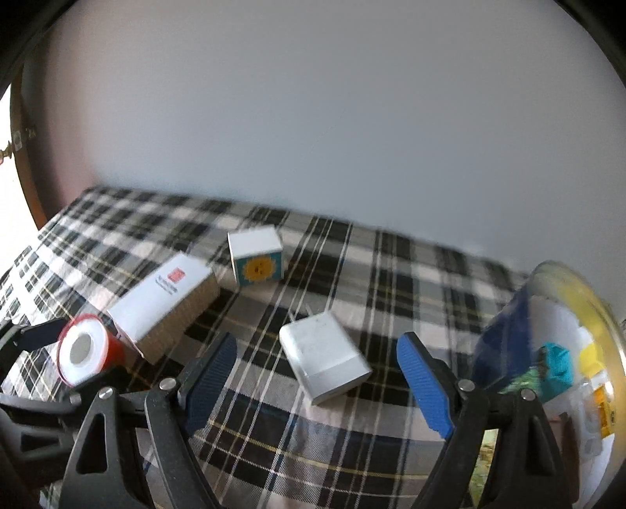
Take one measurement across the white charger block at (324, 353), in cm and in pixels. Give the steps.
Physical span: about 3.4 cm
Endpoints: (292, 370), (351, 340)
Span in the image = sqrt((351 - 292)^2 + (370 - 340)^2) = 66 px
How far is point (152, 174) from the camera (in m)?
0.266
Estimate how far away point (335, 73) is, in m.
0.156
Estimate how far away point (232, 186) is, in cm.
25.6
